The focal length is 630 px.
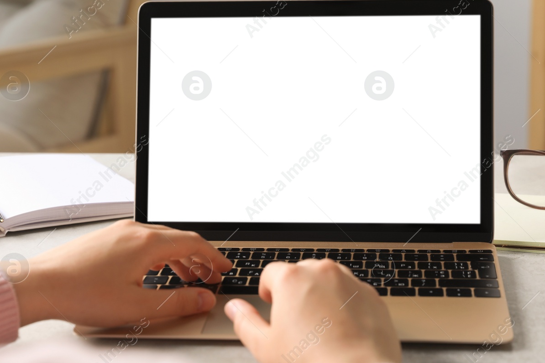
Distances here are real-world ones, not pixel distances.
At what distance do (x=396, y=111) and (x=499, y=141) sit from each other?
177 centimetres

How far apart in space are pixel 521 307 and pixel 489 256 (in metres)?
0.08

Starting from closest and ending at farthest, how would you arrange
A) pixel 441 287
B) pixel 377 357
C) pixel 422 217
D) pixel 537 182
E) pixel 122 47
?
pixel 377 357, pixel 441 287, pixel 422 217, pixel 537 182, pixel 122 47

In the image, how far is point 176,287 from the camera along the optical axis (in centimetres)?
55

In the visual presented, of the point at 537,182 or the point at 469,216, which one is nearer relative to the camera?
the point at 469,216

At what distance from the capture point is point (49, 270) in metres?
0.52

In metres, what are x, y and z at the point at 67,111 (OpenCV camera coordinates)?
(-0.63, -0.21, 1.95)

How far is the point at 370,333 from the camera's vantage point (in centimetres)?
43

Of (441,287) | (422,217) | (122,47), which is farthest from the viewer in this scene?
(122,47)

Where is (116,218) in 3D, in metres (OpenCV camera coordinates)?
(-0.19, 0.05, 0.78)

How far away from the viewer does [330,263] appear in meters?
0.47

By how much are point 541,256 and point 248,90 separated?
0.35 m

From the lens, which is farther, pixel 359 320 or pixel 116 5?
pixel 116 5

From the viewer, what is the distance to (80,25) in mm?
1953

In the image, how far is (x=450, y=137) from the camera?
25.0 inches

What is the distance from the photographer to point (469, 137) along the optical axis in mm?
632

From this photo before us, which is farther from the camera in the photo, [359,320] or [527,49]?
[527,49]

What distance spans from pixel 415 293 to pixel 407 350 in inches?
2.9

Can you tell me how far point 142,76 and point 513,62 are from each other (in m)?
1.81

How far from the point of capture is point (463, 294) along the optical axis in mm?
521

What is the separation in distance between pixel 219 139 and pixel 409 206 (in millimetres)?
209

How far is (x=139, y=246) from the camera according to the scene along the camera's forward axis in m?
0.53

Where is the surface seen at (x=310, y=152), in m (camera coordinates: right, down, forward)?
(0.04, -0.03, 0.65)
